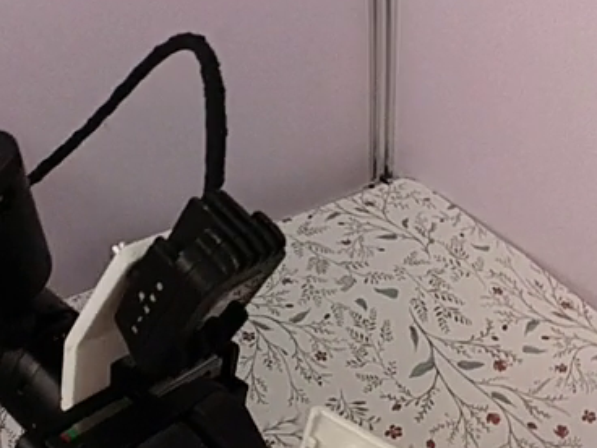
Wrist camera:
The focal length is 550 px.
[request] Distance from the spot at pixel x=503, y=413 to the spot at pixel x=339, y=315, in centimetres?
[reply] about 22.8 cm
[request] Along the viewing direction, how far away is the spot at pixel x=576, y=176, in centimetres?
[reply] about 61.8 cm
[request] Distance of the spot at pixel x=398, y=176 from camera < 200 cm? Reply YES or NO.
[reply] YES
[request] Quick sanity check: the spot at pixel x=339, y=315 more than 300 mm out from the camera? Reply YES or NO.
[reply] YES
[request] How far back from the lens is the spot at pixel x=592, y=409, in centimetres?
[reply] about 50.9 cm
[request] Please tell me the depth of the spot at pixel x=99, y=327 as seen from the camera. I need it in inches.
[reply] about 6.4 in
